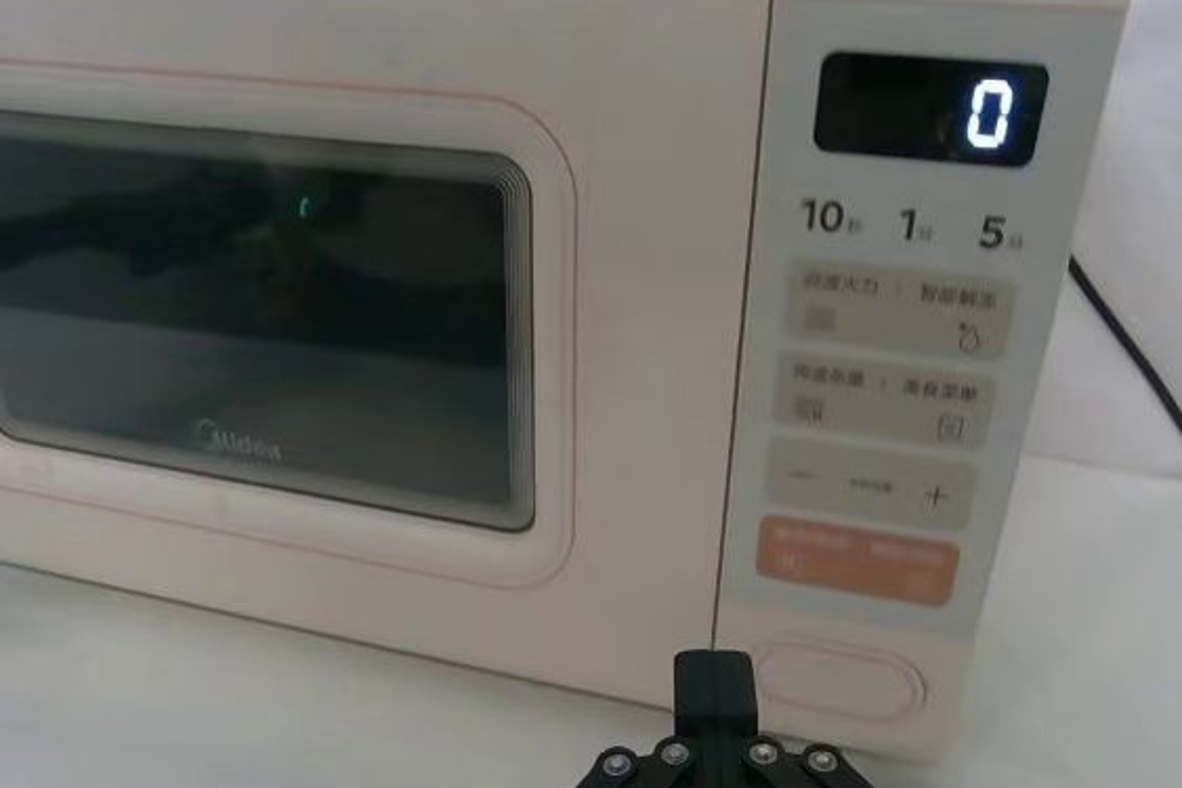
(1) What is the length of the orange rectangular key at its widest or tallest, whichever is longer? Tell me briefly.
Solution: Maybe 59 mm.
(2) What is the distance between the button near column 840, row 679 and the orange rectangular key near column 859, row 566, measured point to point? Tell me briefly.
Solution: Looks like 44 mm.
(3) Estimate depth: the button. Tell me briefly.
Solution: Somewhere near 269 mm.
